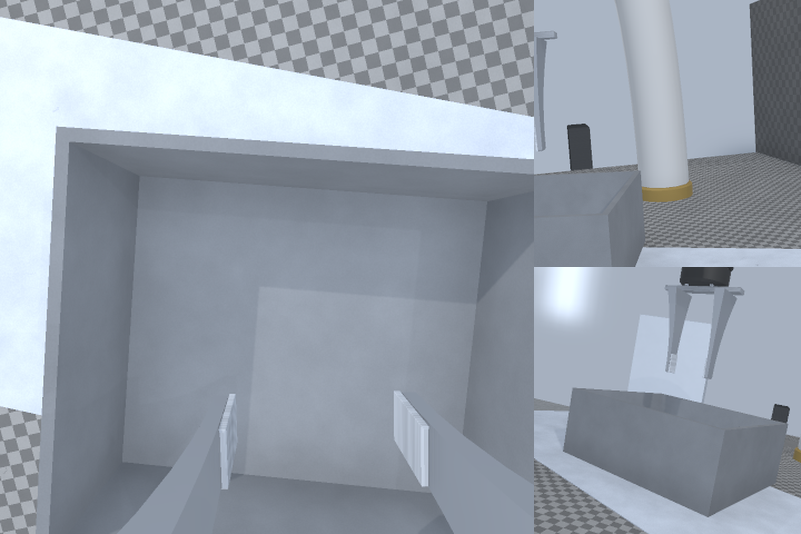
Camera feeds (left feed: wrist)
The distance between the lens and the bin is 24.3 centimetres.
